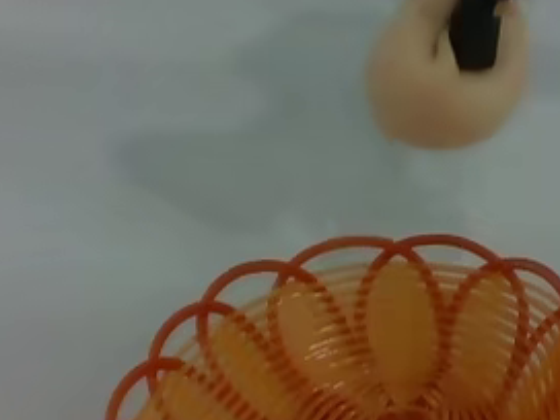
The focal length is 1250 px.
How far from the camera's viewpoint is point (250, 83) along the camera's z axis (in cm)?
63.5

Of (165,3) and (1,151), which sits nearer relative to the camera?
(1,151)

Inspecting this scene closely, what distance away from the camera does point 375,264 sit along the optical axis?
0.407 m

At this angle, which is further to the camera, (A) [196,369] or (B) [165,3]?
(B) [165,3]

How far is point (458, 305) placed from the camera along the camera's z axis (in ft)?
1.329

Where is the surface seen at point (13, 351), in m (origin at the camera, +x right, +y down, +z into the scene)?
(-0.095, 0.050, 0.447)

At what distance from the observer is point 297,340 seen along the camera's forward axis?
39.4cm

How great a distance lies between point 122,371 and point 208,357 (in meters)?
0.070

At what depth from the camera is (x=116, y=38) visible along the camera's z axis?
2.265 feet

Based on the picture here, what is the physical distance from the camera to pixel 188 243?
0.505m

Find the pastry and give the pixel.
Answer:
[421, 93]

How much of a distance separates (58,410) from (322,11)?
1.182ft

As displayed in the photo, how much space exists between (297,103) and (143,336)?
197 millimetres

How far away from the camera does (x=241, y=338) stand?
383 mm

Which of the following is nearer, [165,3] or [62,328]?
[62,328]

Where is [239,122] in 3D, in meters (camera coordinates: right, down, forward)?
(-0.019, -0.042, 0.599)

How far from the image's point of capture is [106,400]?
421 millimetres

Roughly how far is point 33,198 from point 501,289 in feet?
0.736
